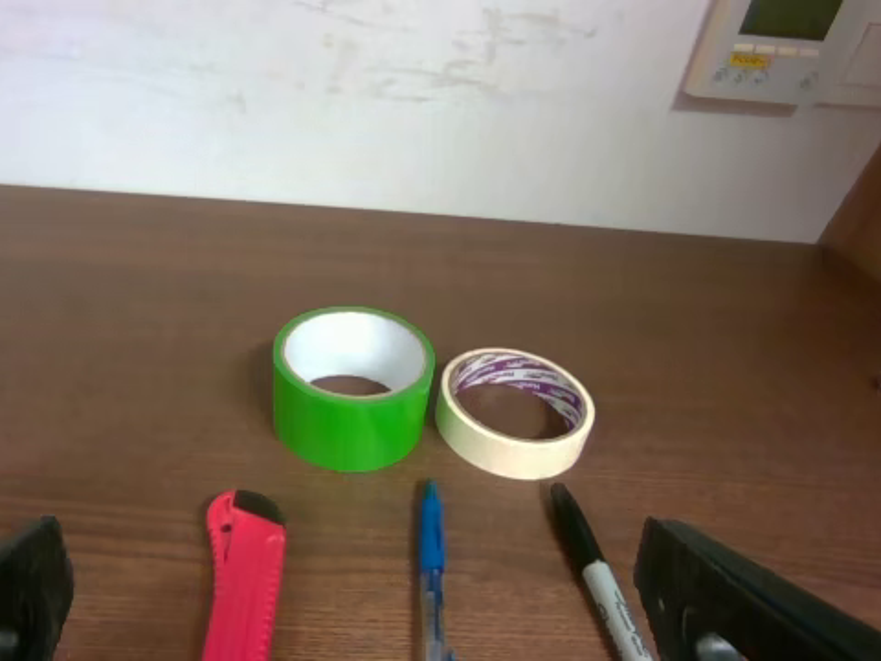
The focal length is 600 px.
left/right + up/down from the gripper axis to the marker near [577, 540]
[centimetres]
10.6 centimetres to the right, 14.4 centimetres down
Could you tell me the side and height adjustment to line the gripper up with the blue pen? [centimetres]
3.3 centimetres to the right, 14.5 centimetres down
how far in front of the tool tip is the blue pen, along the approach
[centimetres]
11.8 centimetres
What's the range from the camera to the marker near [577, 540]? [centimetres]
29.1 centimetres
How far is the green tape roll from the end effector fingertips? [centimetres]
21.2 centimetres
